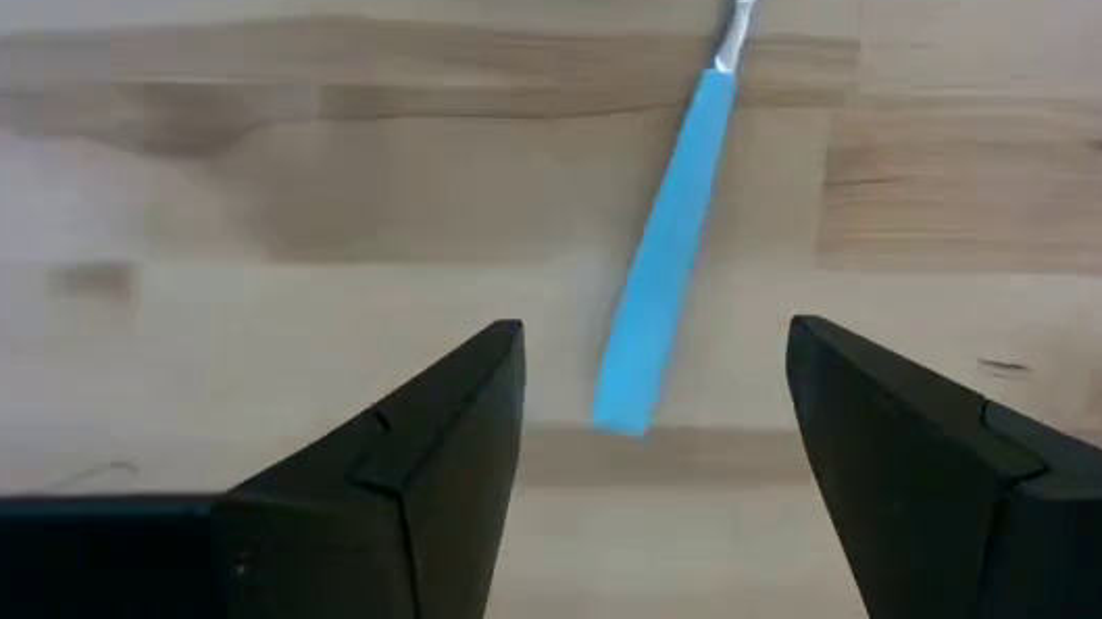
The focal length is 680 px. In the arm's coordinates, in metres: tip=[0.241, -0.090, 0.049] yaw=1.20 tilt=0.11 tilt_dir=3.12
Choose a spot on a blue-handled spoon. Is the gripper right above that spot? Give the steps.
Blue-handled spoon: pixel (671, 244)
Spot straight below the gripper: (659, 261)
Offset right in the picture ≈ 0.003 m
Offset up in the picture ≈ 0.004 m
Picture right, in the arm's axes = (cos(yaw), sin(yaw)) = (cos(1.20), sin(1.20)) = (0.362, 0.932)
Picture up, in the arm's axes = (-sin(yaw), cos(yaw)) = (-0.932, 0.362)
Move = offset right * picture right + offset up * picture up = 0.003 * (0.362, 0.932) + 0.004 * (-0.932, 0.362) = (-0.003, 0.004) m
Target = tip + move = (0.241, -0.090) + (-0.003, 0.004) = (0.238, -0.086) m
Distance to move = sqrt((-0.003)^2 + 0.004^2) = 0.005 m
Lined up (within 0.02 m)? 0.005 < 0.02, so yes
